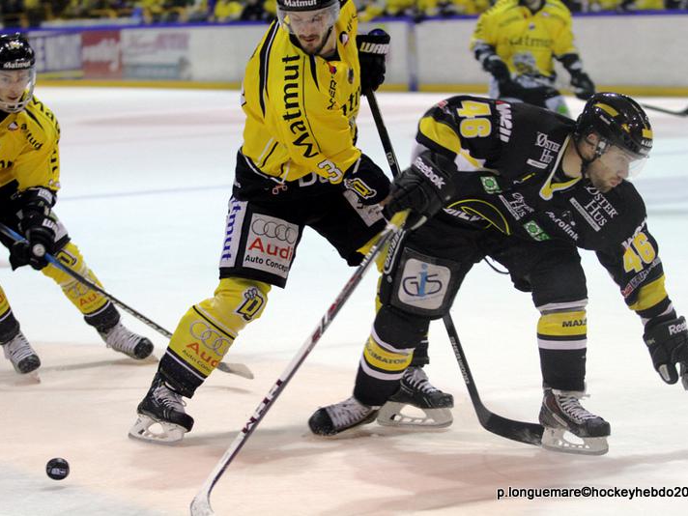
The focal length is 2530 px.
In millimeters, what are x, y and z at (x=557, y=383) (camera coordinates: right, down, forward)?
(577, 339, 6841)

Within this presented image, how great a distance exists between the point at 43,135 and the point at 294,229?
190cm

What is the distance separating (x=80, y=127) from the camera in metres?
25.6

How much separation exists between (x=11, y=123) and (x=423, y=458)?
2.61 metres

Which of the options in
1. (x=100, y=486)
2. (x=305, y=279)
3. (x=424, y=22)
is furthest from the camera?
(x=424, y=22)

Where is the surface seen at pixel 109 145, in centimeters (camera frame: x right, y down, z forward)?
(-207, -100, 2235)

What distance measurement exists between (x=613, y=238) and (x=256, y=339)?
303cm

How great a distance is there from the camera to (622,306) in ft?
32.9

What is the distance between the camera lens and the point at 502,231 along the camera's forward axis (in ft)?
22.2

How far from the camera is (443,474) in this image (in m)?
6.41

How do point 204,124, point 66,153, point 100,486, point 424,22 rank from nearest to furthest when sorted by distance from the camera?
1. point 100,486
2. point 66,153
3. point 204,124
4. point 424,22

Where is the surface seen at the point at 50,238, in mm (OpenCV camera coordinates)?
(-997, -67, 8591)

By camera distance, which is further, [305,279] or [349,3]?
[305,279]

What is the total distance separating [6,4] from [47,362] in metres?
35.7

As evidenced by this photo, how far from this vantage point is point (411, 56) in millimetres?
31752

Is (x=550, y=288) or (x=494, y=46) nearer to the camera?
(x=550, y=288)

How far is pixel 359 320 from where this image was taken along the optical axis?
9.93 metres

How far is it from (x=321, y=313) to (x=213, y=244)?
3.00 m

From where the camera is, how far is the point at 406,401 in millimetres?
7461

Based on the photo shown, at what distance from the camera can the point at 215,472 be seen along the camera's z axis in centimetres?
593

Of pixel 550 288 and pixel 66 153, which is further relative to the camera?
pixel 66 153

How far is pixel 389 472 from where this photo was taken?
6485 millimetres

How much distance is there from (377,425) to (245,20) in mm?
28138
